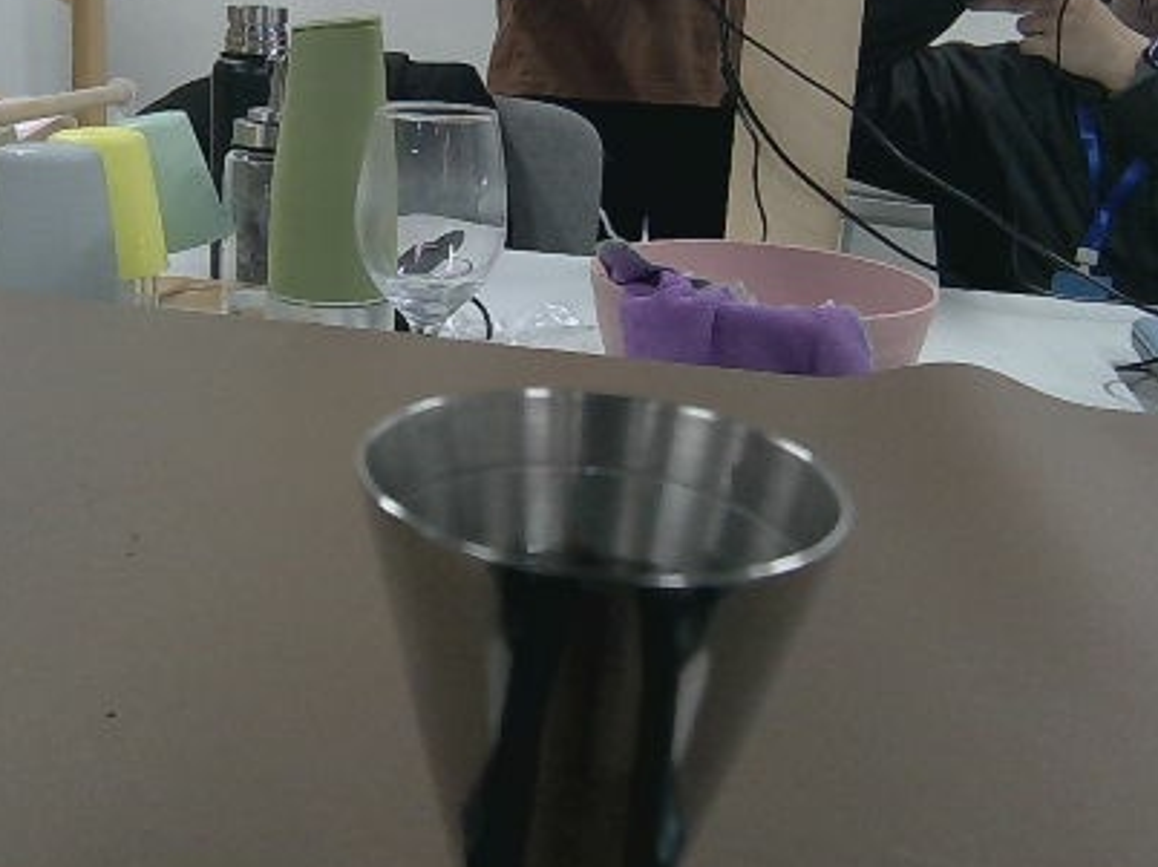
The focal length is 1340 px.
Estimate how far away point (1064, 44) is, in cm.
124.3
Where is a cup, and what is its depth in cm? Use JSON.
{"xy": [531, 519], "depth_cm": 15.5}
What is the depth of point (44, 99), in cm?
80.6
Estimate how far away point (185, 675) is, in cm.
30.7
